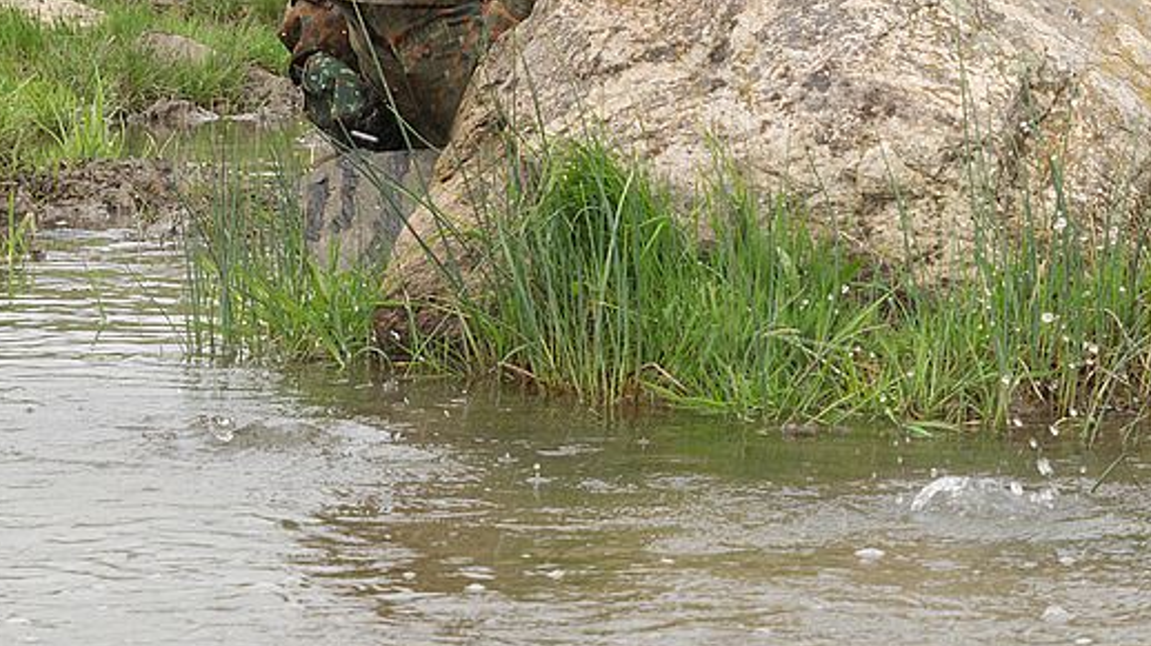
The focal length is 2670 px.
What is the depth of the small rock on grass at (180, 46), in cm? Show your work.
Edge pixels: (138, 42), (212, 55)
Physical size ≈ 29.5 cm
Size in pixels = √((212 - 138)² + (55 - 42)²) = 75 px
Depth = focal length × physical size / size in pixels = 2670 × 29.5 / 75 = 1050.2 cm
